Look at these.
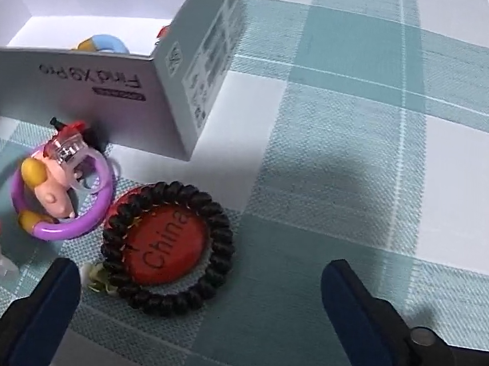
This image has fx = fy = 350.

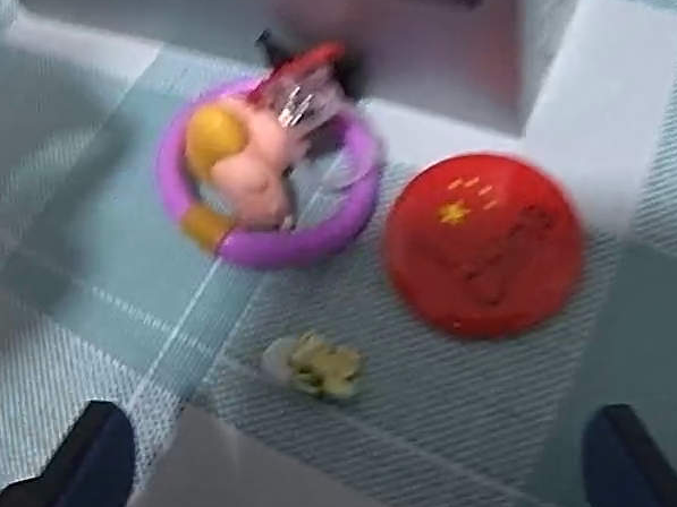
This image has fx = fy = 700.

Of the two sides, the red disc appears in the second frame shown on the right.
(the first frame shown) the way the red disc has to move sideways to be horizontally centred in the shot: right.
